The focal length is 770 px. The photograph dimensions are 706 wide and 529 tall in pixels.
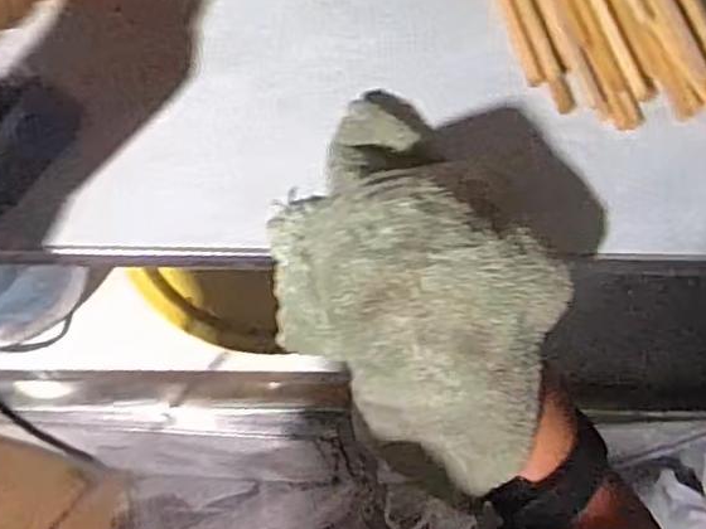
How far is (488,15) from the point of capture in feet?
1.28

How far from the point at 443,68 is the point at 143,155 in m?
0.15

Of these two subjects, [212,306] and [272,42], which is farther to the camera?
[212,306]

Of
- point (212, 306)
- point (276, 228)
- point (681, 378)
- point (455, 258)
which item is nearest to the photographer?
point (455, 258)

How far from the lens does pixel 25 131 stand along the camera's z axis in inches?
12.27

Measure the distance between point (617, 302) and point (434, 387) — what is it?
0.50 m

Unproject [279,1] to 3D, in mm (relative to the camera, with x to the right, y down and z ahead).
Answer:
(-35, -133, 403)

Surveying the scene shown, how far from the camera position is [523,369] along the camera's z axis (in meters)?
0.30

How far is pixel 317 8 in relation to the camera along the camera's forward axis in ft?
1.32

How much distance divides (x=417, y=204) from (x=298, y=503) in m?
1.11

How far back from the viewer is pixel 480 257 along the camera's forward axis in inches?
10.89

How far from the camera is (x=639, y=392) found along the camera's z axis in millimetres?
752

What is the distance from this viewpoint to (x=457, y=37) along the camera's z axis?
15.35 inches

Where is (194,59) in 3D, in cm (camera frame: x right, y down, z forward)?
(-7.6, -10.0, 39.2)

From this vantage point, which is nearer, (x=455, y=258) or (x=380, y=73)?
(x=455, y=258)

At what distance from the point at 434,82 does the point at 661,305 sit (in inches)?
16.93

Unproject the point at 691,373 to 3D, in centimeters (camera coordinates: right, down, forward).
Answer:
(32.5, 10.4, 70.2)

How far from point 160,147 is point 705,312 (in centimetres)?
51.3

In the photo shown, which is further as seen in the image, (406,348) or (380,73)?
(380,73)

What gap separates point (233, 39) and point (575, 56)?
0.561ft

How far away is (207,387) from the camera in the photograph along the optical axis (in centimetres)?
69.0

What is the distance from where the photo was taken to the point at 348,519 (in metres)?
1.30

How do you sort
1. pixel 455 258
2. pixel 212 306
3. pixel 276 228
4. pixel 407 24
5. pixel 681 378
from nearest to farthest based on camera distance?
pixel 455 258
pixel 276 228
pixel 407 24
pixel 212 306
pixel 681 378
